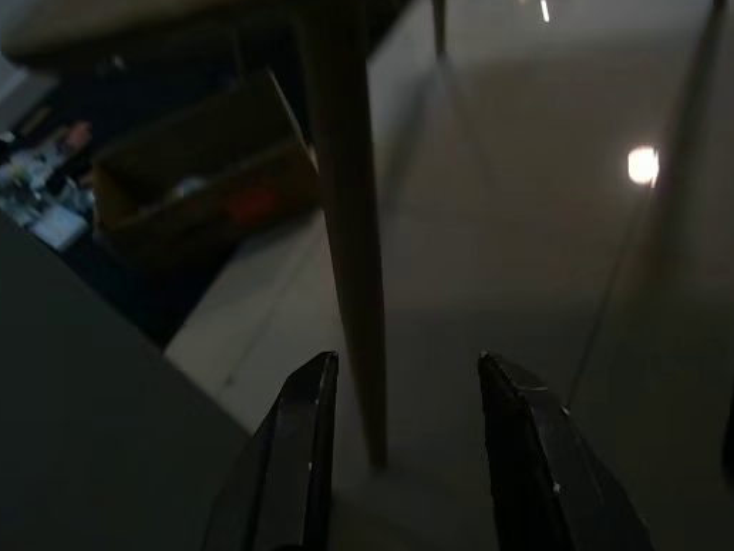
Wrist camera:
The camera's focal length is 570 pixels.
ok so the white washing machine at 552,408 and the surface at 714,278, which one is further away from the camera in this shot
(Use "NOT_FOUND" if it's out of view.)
NOT_FOUND
Give a pixel on a table leg, and its distance along the optical axis in cm. (Use "NOT_FOUND" if it's out of view.)
349,201, 48.2 cm
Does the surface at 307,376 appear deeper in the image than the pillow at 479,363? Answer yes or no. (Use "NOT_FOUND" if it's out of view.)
NOT_FOUND
